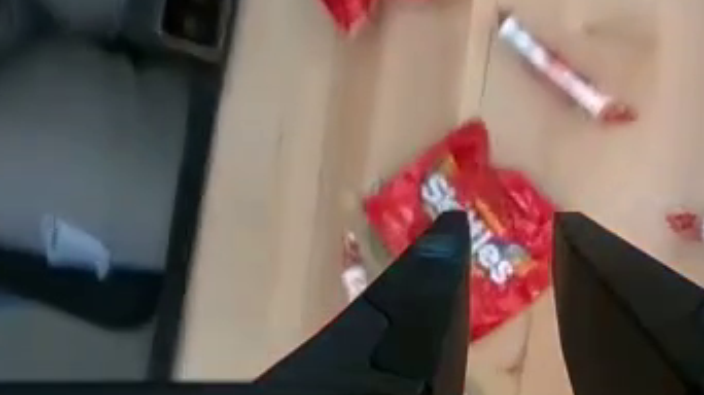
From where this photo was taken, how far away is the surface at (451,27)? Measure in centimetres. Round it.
31

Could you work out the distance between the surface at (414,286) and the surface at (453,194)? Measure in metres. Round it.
0.23

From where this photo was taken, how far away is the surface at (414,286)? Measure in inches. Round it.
3

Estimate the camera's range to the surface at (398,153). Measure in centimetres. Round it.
32

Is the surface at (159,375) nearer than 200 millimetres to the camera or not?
No

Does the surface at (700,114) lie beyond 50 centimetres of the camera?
No

